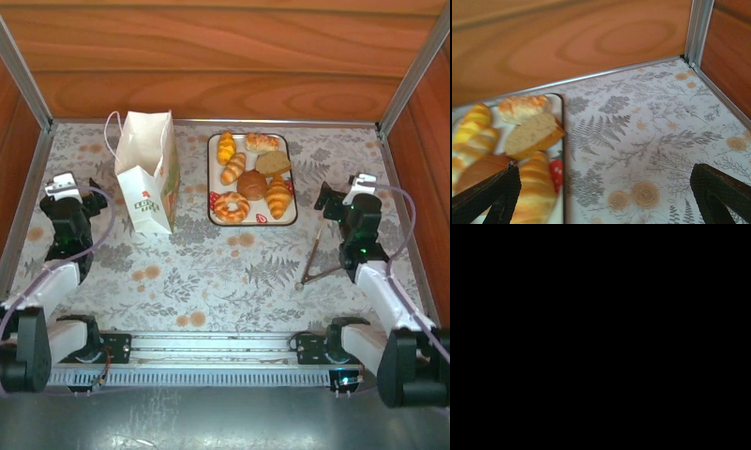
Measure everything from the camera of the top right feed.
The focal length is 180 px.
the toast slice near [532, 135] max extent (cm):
11.0
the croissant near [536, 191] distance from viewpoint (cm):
24.5
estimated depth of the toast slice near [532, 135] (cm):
33.9
